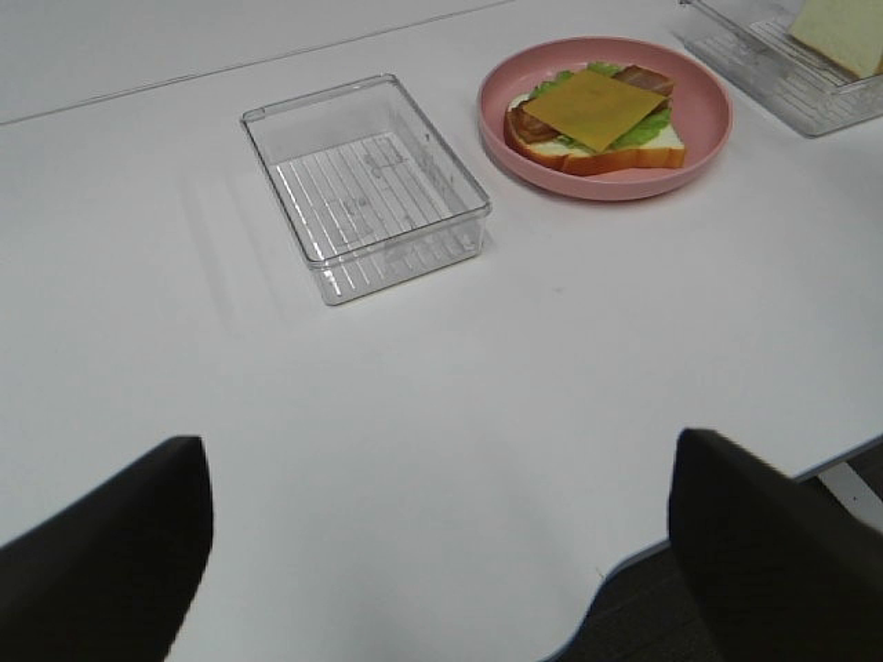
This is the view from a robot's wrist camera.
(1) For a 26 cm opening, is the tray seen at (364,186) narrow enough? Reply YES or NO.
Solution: YES
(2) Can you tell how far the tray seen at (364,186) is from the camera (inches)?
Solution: 21.8 in
